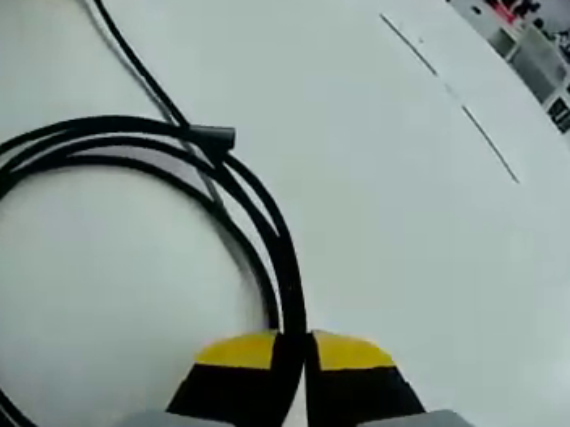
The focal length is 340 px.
- Distance from camera to pixel [276, 84]: does it exceed 10 centimetres?
= yes
- Which lies at a shorter distance from the camera: pixel [459, 81] or pixel [161, 60]?
= pixel [161, 60]
- From the camera's viewpoint, is pixel [174, 191] closer in than pixel [379, 107]?
= yes
- How far off is pixel [191, 20] from whoever took this picture in cm? Number only.
= 22.6
- How far apart are pixel [161, 60] and pixel [191, 20] in real space, point to point in cm? Number only.
= 6.2
- Guess how far pixel [212, 243] is from the lens. (in cm) Number only.
= 15.3
